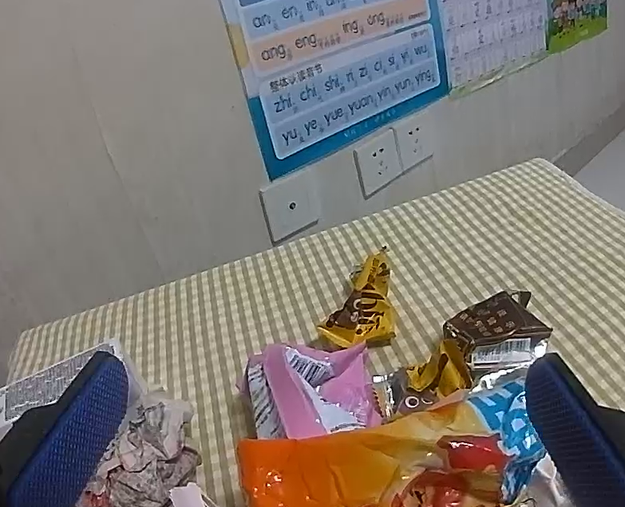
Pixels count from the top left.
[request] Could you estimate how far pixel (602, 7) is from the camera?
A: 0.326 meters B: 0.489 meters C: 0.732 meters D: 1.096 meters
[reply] D
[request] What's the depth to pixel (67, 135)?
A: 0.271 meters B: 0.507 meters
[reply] B
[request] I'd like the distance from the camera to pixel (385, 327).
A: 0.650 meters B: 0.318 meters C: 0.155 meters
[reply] B
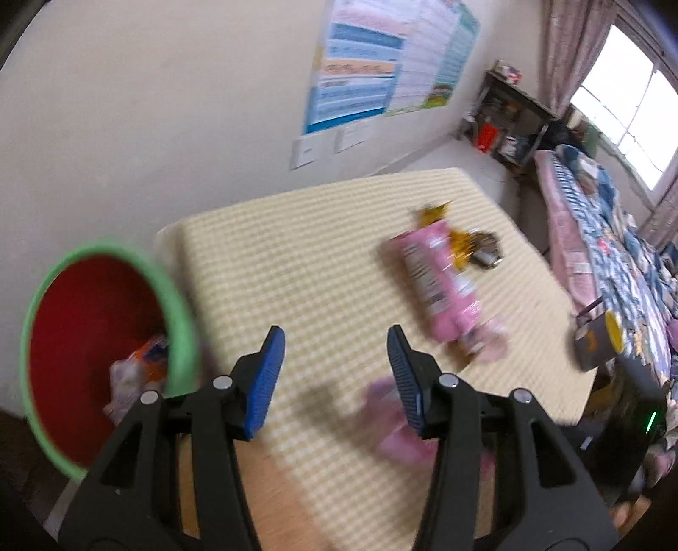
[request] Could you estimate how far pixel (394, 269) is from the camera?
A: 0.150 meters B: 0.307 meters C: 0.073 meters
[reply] B
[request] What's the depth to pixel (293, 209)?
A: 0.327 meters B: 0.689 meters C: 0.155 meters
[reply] A
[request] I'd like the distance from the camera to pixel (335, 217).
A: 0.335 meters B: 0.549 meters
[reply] A
